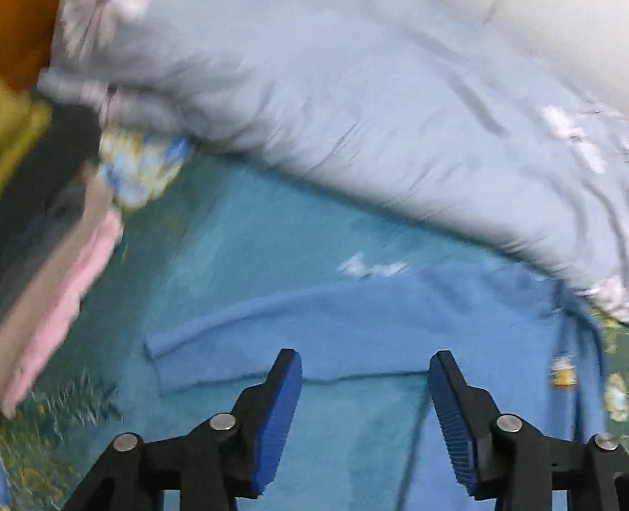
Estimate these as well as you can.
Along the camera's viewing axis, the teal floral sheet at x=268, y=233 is 0.448 meters out.
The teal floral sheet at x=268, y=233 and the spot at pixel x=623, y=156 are 1.030 meters apart.
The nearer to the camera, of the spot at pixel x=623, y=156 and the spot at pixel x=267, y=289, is the spot at pixel x=267, y=289.
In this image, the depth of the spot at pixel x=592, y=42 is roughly 0.816 meters.
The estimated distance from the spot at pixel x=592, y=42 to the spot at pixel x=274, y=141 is 1.389 meters.
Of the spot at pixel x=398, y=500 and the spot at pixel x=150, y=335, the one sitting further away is the spot at pixel x=150, y=335.
